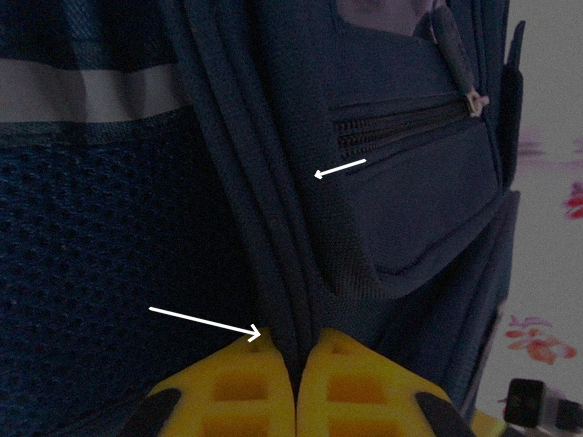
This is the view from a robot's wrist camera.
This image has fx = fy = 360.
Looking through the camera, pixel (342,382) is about 7.1 centimeters away.
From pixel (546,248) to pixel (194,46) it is 79.4 centimeters.
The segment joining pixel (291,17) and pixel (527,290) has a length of 77.9 centimeters.
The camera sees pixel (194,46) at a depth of 6.5 centimeters.
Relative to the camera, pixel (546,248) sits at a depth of 67.3 centimeters.
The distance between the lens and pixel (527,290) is 67.7 centimeters.
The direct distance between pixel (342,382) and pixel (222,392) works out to 2.4 centimeters.
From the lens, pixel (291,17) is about 6.7 centimeters away.
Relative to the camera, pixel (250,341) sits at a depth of 8.3 centimeters.
